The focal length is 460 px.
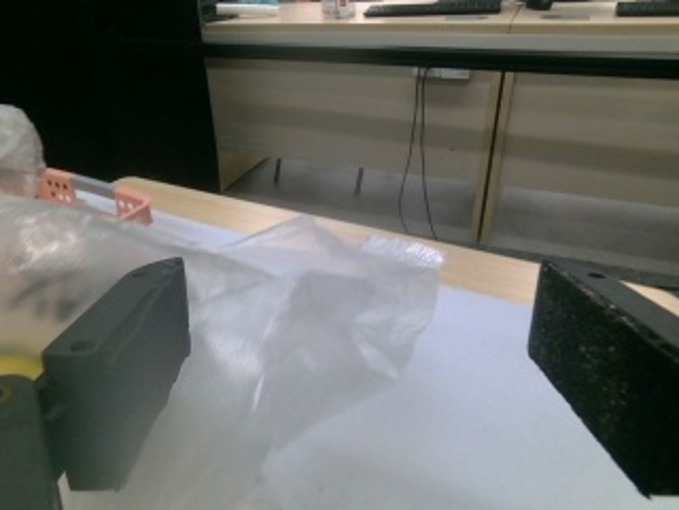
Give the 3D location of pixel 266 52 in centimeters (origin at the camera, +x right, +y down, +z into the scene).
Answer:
(-19.3, -53.2, 119.9)

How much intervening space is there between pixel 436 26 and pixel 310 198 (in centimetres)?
92.8

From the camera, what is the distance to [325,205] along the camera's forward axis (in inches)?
79.28

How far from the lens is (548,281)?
0.095 m

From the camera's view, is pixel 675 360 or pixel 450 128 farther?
pixel 450 128

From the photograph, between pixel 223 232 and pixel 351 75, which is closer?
pixel 223 232

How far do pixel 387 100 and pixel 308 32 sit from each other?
0.334m

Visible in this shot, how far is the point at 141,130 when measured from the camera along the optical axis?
1.414 metres

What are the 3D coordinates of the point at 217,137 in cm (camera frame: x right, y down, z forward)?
(-49.8, -48.0, 185.6)

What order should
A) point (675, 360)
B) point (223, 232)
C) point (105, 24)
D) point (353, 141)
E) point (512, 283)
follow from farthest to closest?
point (353, 141), point (105, 24), point (223, 232), point (512, 283), point (675, 360)

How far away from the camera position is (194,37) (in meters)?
1.334

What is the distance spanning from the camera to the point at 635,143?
1.358m

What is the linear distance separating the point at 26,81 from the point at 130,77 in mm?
281

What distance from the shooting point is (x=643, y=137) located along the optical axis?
4.405ft

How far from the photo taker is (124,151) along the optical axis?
4.686ft

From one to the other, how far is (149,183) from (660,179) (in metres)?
1.416

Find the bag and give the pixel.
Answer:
(293, 309)

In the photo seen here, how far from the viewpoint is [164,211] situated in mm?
650
